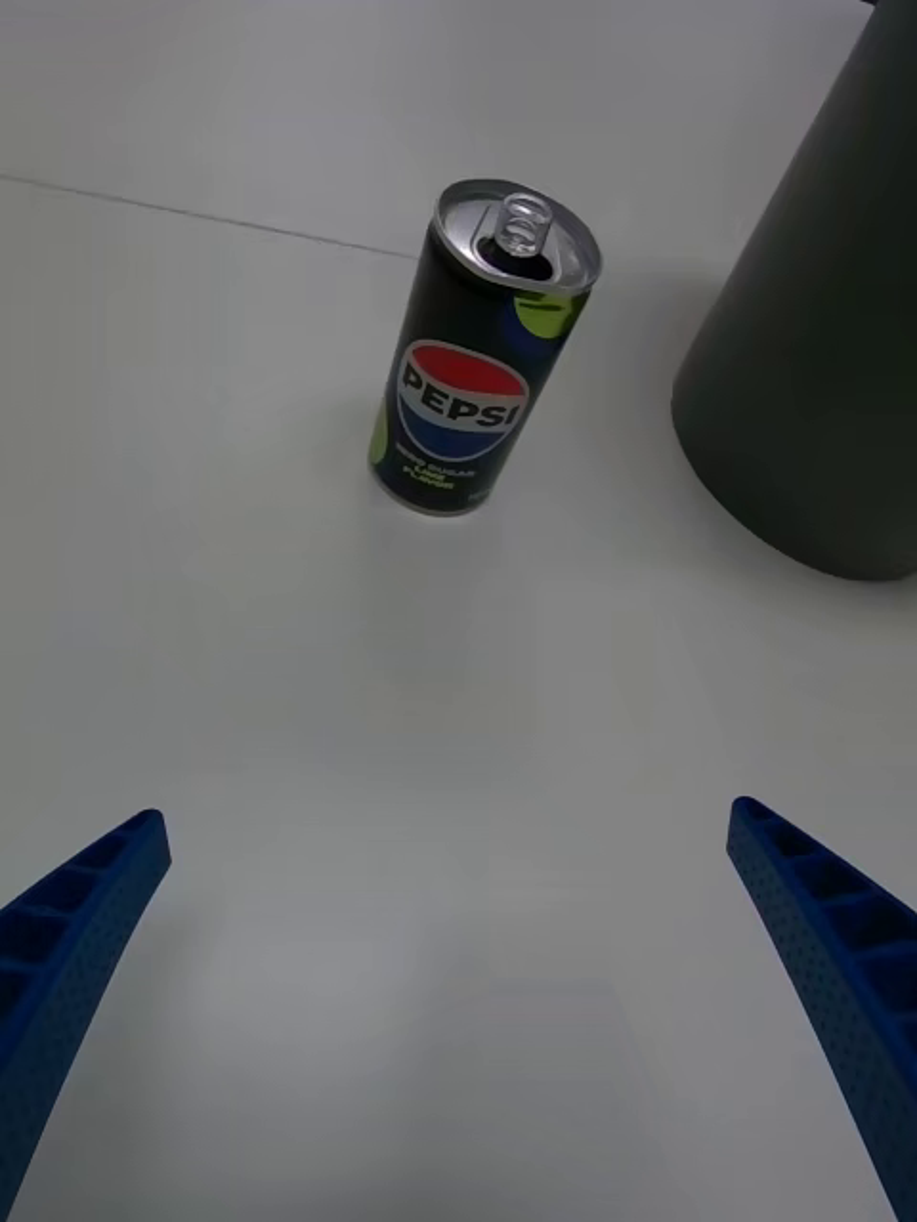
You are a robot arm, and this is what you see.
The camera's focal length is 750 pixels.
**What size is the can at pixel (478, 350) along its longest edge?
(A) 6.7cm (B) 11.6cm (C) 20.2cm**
B

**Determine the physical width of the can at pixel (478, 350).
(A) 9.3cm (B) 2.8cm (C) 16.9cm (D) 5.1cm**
D

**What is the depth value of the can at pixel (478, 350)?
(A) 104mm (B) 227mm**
B

